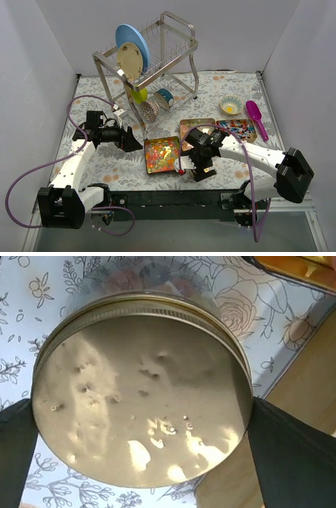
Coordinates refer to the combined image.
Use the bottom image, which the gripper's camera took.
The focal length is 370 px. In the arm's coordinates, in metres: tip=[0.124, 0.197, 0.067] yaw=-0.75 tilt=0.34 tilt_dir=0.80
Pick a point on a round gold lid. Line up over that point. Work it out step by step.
Round gold lid: at (141, 388)
Where the gripper would land: (142, 406)
Error right in the picture: about 0.000 m
Error up in the picture: about 0.018 m
Picture right, in the arm's axes = (cos(yaw), sin(yaw)) = (cos(-0.75), sin(-0.75)) = (0.732, -0.682)
Picture up, in the arm's axes = (-sin(yaw), cos(yaw)) = (0.682, 0.732)
Move = error right * picture right + error up * picture up = 0.000 * (0.732, -0.682) + 0.018 * (0.682, 0.732) = (0.012, 0.013) m
New position = tip + move = (0.124, 0.197) + (0.012, 0.013) = (0.136, 0.210) m
Length of the move = sqrt(0.012^2 + 0.013^2) = 0.018 m
Lined up before the move (within 0.02 m)? 0.018 < 0.02, so yes
